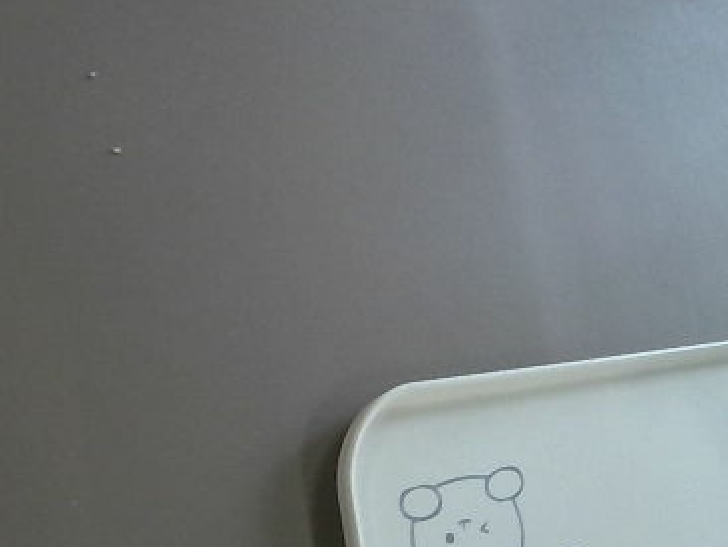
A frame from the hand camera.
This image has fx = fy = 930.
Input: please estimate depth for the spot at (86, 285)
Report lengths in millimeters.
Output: 281
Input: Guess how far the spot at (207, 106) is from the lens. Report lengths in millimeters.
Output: 325
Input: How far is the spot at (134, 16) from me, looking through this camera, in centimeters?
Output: 32
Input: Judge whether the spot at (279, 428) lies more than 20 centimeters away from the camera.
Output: yes
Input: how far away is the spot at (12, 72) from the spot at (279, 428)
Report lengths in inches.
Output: 6
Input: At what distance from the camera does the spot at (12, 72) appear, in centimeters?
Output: 29
